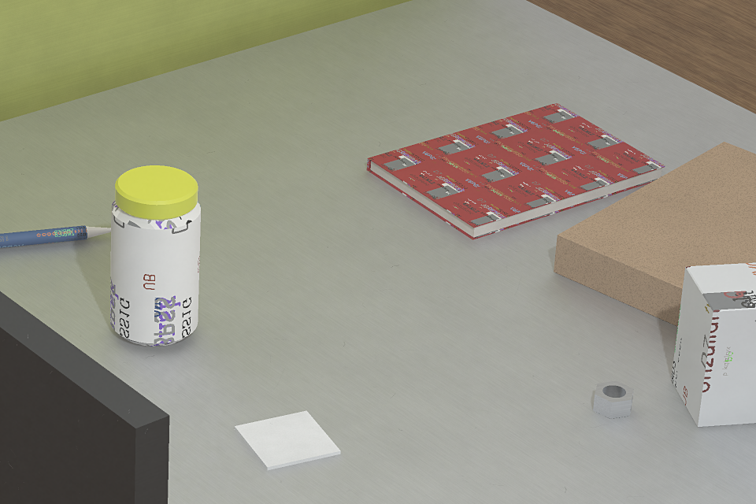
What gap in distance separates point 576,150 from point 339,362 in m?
0.382

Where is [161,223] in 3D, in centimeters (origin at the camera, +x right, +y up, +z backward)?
(-14.9, 2.0, -187.0)

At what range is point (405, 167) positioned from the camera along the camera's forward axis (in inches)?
85.08

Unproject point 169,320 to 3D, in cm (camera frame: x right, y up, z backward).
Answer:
(-14.7, -4.9, -190.6)

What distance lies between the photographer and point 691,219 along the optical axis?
206.4cm

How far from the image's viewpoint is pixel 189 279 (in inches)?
74.87

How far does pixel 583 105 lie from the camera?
230.6 cm

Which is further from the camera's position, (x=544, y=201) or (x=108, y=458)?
(x=544, y=201)

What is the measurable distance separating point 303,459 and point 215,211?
0.356 metres

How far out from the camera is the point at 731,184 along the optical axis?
6.951 feet

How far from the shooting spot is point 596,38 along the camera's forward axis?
242.9cm

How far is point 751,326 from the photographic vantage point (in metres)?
1.833

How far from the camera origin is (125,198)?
1868mm

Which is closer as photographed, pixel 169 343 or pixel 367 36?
pixel 169 343

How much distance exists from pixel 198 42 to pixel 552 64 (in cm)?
31.0

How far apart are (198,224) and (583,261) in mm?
309

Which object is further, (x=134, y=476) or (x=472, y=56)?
(x=472, y=56)

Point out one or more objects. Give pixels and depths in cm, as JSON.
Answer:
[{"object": "book", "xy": [514, 170], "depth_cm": 216.7}]
